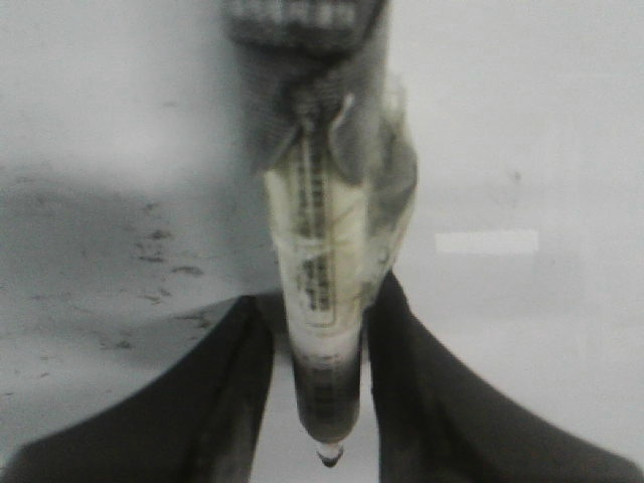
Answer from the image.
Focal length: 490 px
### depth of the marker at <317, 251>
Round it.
8 cm

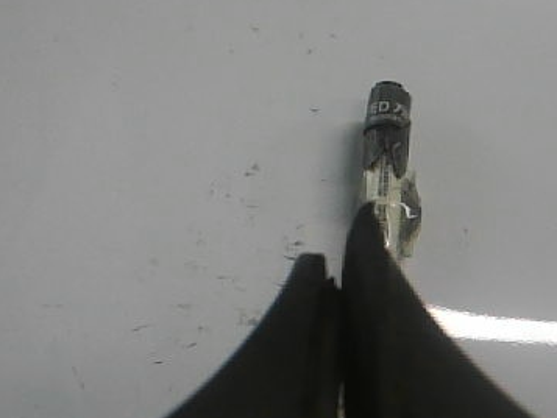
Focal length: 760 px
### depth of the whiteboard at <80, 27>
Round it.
37 cm

